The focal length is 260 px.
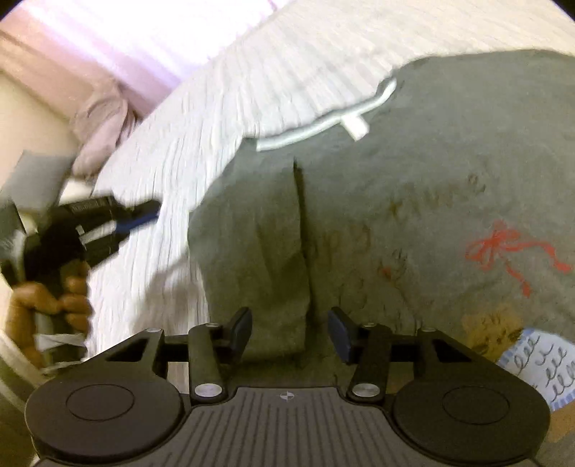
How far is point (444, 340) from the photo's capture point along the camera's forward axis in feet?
0.238

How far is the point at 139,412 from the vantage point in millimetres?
44

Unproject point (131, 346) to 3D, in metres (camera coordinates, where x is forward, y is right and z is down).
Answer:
(0.074, -0.048, 0.035)

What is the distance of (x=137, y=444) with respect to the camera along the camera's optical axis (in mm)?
34

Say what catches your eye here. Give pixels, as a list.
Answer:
- bed (151,259)
- grey shirt (413,223)
- pink curtain (119,39)
- white ribbed collar (323,124)
- grey T-shirt (413,200)
- bedsheet (201,151)

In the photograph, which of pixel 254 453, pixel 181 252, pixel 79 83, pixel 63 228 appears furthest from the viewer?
pixel 79 83

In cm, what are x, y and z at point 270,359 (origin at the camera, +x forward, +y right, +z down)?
(17.2, -0.5, 8.2)

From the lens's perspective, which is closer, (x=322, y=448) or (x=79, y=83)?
(x=322, y=448)

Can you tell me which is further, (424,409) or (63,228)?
(63,228)

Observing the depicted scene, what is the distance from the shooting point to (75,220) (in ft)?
0.634

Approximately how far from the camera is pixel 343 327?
98 mm

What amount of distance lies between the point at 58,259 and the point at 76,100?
1.658 meters

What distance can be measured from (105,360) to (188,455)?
4.4cm

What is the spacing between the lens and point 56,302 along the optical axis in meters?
0.180

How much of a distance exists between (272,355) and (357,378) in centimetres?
12.0

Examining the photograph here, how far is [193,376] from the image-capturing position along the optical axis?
0.201ft

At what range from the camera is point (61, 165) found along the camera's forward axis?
1.014 meters

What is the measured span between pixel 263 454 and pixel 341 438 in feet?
0.051
